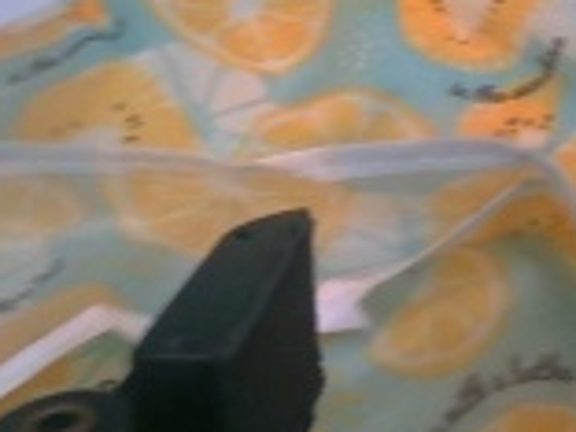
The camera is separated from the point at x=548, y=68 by 19.3 centimetres.
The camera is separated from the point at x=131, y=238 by 20.1 centimetres.
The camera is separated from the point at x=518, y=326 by 16.6 centimetres.
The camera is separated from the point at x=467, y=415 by 15.9 centimetres.
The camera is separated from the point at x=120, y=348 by 19.1 centimetres.
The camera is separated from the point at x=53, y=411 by 7.5 centimetres.
